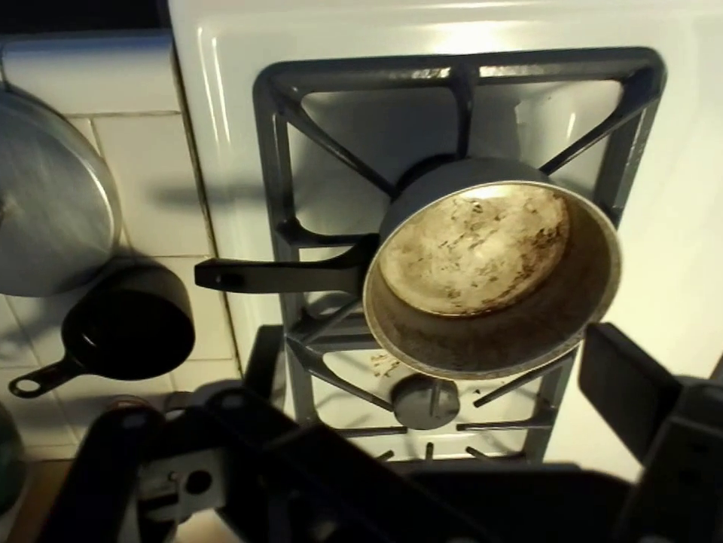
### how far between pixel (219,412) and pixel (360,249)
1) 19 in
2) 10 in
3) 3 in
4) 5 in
2) 10 in

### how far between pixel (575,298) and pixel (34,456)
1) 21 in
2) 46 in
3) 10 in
1) 21 in

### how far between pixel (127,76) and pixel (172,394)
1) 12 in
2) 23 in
1) 12 in

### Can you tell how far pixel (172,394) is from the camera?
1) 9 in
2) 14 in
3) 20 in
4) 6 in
3) 20 in

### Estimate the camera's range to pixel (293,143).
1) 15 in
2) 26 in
1) 15 in

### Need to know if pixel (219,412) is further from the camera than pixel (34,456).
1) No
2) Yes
1) No

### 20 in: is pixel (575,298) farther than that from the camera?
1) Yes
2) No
2) No

